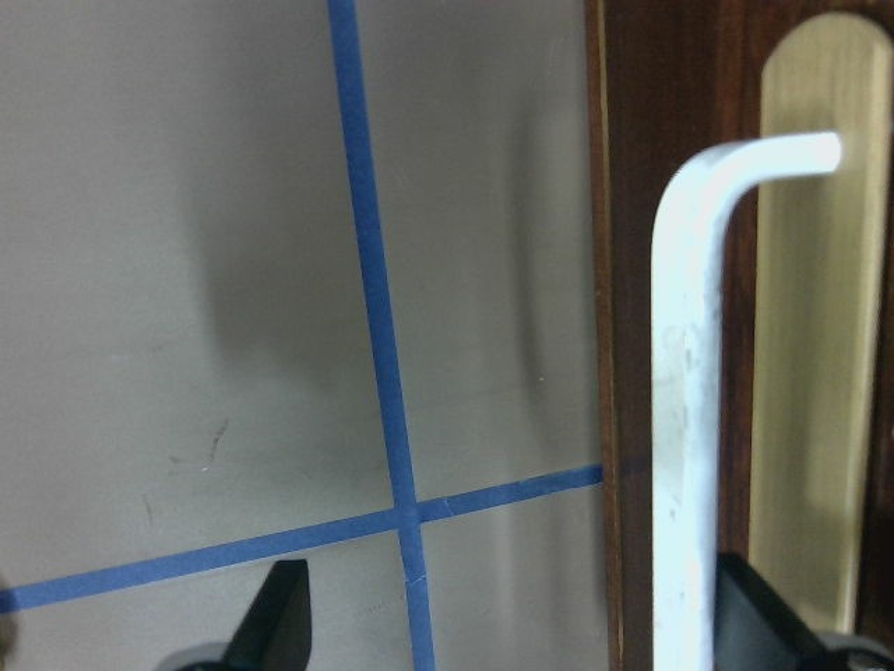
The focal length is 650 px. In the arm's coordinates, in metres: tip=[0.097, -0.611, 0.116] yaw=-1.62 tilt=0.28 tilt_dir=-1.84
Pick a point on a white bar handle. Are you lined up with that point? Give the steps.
White bar handle: pixel (703, 192)
Spot straight below the gripper: (403, 426)
Gap right in the image: about 0.039 m
Gap up in the image: about 0.090 m
Image right, in the arm's axes = (cos(yaw), sin(yaw)) = (cos(-1.62), sin(-1.62)) = (-0.049, -0.999)
Image up, in the arm's axes = (-sin(yaw), cos(yaw)) = (0.999, -0.049)
Move = gap right * image right + gap up * image up = 0.039 * (-0.049, -0.999) + 0.090 * (0.999, -0.049) = (0.088, -0.043) m
Target = tip + move = (0.097, -0.611) + (0.088, -0.043) = (0.185, -0.654) m
Distance to move = sqrt(0.088^2 + (-0.043)^2) = 0.098 m
Lined up (within 0.02 m)? 0.098 >= 0.02, so no
